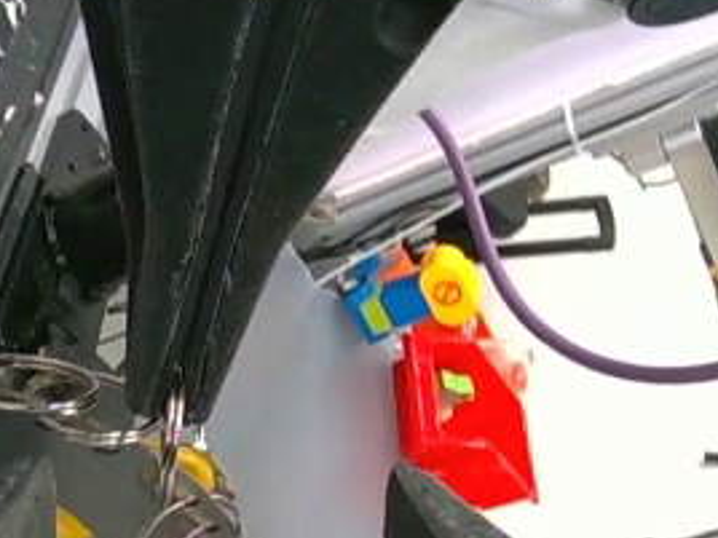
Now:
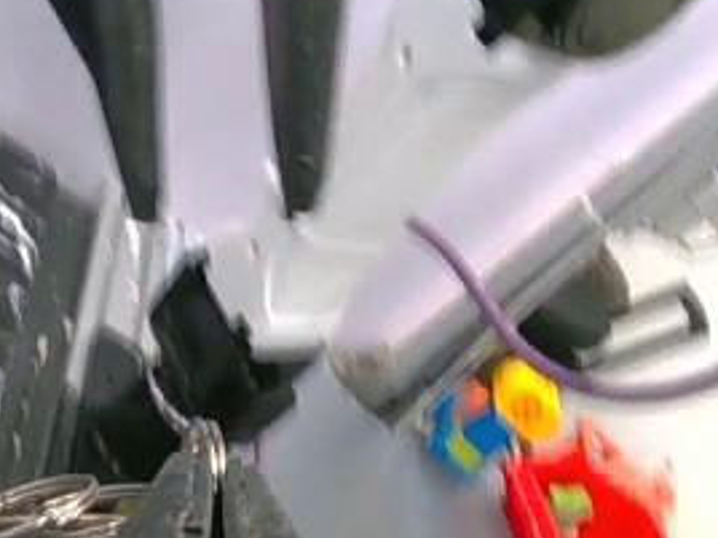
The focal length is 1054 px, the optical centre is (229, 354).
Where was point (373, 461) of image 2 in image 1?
[289, 302]
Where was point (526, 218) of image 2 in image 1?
[505, 112]
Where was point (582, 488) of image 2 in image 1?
[469, 377]
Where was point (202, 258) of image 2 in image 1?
hidden
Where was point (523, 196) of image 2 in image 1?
[510, 91]
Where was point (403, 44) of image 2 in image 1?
out of view
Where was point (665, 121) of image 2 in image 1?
[668, 59]
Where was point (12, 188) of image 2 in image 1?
out of view
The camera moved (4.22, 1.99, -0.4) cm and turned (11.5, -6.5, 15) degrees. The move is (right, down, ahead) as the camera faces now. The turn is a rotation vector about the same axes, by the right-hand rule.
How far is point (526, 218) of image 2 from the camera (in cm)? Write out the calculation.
Match in image 1: (505, 112)
Lens distortion: small
With the camera's turn undone = (505, 112) rotated by (-11.5, 6.5, -15) degrees = (579, 243)
Parallax in x = 579 - 526 = 53 px
Pixels from centre = 579 - 229 = 350 px
Depth = (focal length * move right - pixels from centre * move ahead) / parallax = (1054 * 4.22 - 350 * (-0.4)) / 53 = (4447.88 - (-140)) / 53 = 4587.88 / 53 = 86.6 cm
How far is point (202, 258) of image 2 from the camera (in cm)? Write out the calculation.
Match in image 1: hidden, so can't triangulate
Estimated depth: about 53.9 cm
